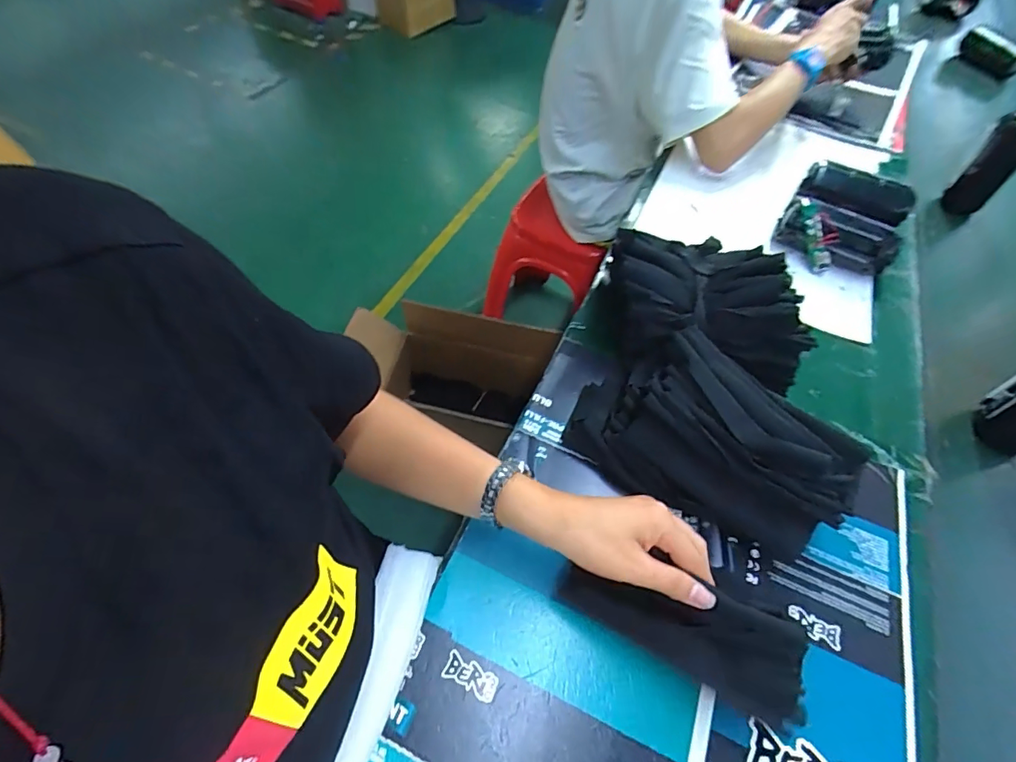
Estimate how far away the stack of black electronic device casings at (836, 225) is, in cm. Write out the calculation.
Edge pixels: (784, 211), (898, 250)
True span ≈ 16.7 cm
Span in pixels = √((898 - 784)² + (250 - 211)²) = 120 px
Focal length ≈ 480 px
Distance = focal length × true span / span in pixels = 480 × 16.7 / 120 = 66.8 cm
